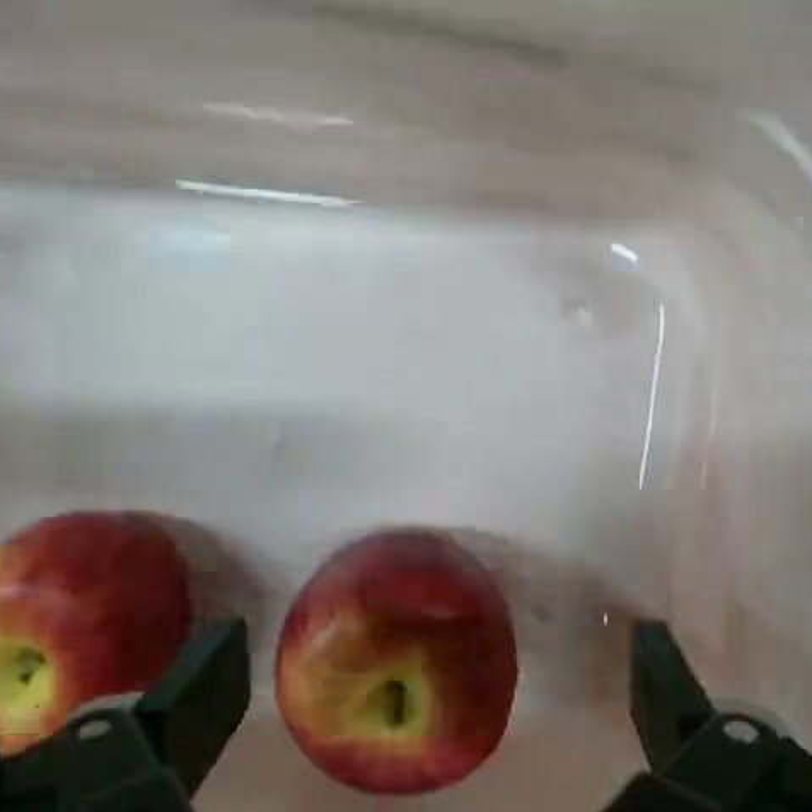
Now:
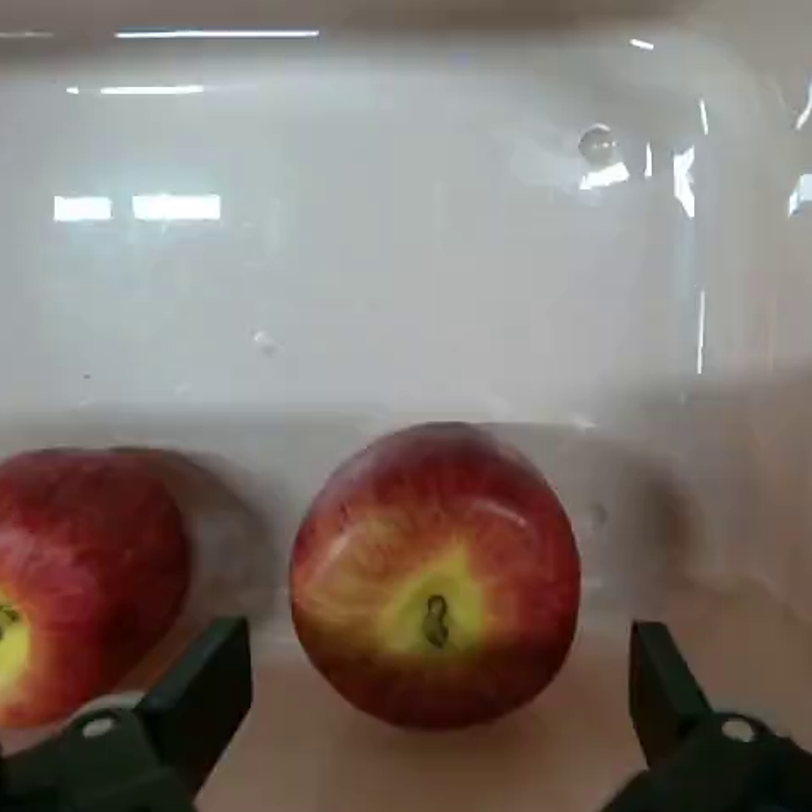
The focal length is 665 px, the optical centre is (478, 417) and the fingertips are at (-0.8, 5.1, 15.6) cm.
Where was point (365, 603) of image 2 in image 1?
[337, 683]
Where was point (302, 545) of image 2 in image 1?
[290, 629]
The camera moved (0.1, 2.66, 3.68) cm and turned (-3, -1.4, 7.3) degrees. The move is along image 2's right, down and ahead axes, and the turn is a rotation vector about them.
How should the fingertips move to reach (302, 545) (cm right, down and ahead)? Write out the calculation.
In image 1: (290, 629)
Lens distortion: small
Corrected for the turn = (290, 629) rotated by (3, 1.4, -7.3) degrees = (336, 611)
Shift in y = 611 - 545 = 66 px
Pixels from centre = 611 - 417 = 194 px
Depth = (focal length * move down - pixels from centre * move ahead) / shift = (665 * 2.66 - 194 * 3.68) / 66 = (1768.9 - 713.92) / 66 = 1054.98 / 66 = 16.0 cm
Right of the camera = (x - centre x) * depth / focal length = (302 - 478) * 16.0 / 665 = -4.2 cm
Down from the camera = (y - centre y) * depth / focal length = (545 - 417) * 16.0 / 665 = 3.1 cm
From the fingertips = (right, down, depth) - fingertips = (-4.2, 3.1, 16.0) - (-0.8, 5.1, 15.6) = (-3.4, -2.0, 0.4) cm
Between the fingers? no
